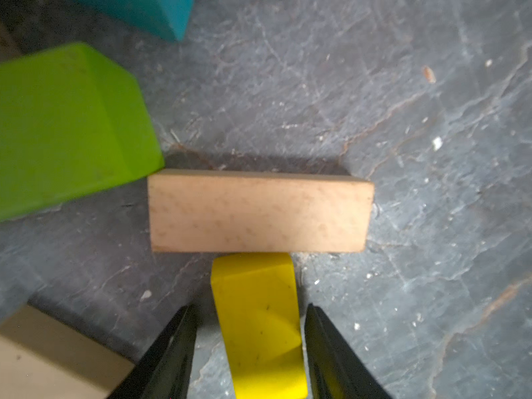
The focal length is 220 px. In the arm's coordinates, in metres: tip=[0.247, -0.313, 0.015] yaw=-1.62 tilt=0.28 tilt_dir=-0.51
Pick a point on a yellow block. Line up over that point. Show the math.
Yellow block: at (258, 328)
Where the gripper would land: (248, 319)
Gap right in the image ≈ 0.002 m
Gap up in the image ≈ 0.009 m (as if seen from straight overhead; perspective puts the point's pixel below the landing spot)
Image right, in the arm's axes = (cos(yaw), sin(yaw)) = (cos(-1.62), sin(-1.62)) = (-0.049, -0.999)
Image up, in the arm's axes = (-sin(yaw), cos(yaw)) = (0.999, -0.049)
Move = gap right · image right + gap up · image up = 0.002 · (-0.049, -0.999) + 0.009 · (0.999, -0.049) = (0.009, -0.002) m
New position = tip + move = (0.247, -0.313) + (0.009, -0.002) = (0.256, -0.315) m
Length of the move = √(0.009² + (-0.002)²) = 0.009 m
Lined up before the move (within 0.02 m)? 0.009 < 0.02, so yes
